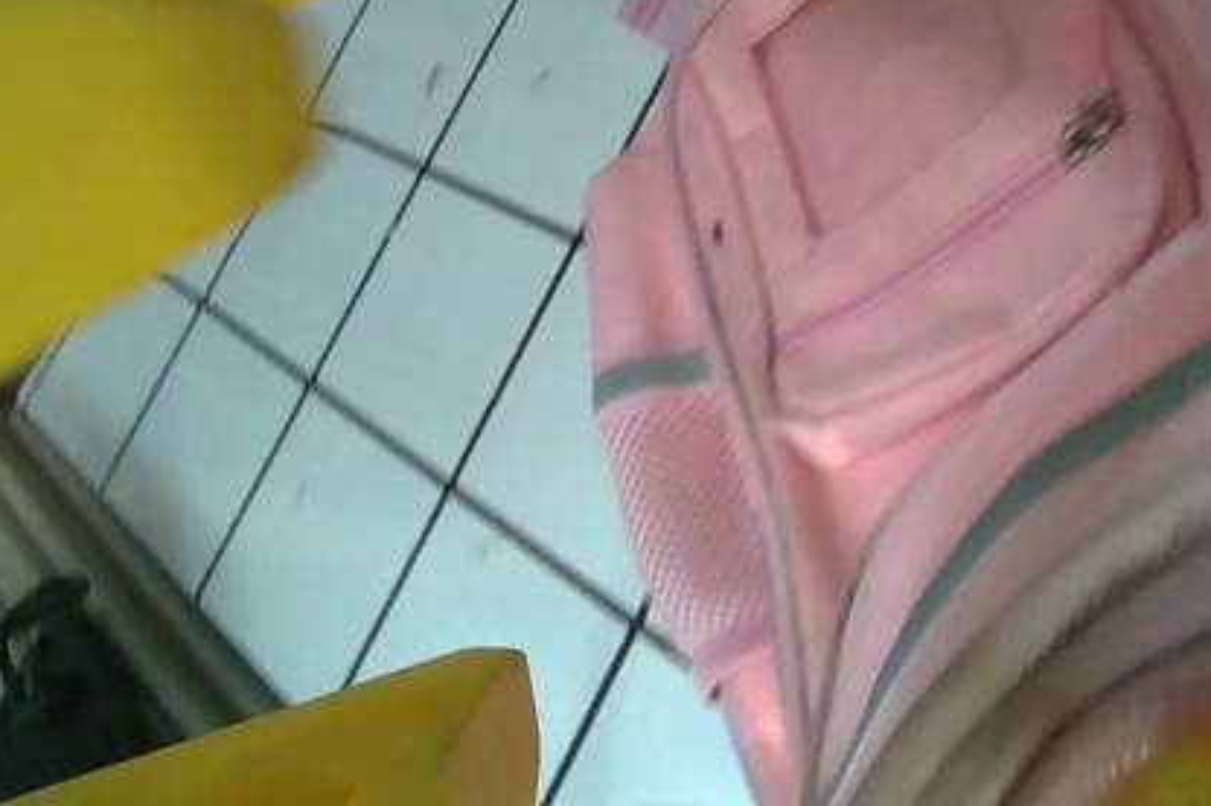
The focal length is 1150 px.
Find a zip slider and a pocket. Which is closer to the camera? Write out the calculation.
Zip slider: at (1096, 123), depth: about 24.7 cm
Pocket: at (953, 155), depth: about 27.6 cm
Comparison: 24.7 < 27.6
Closer: zip slider
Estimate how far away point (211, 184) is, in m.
0.092
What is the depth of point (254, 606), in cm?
44.4
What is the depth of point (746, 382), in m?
0.290
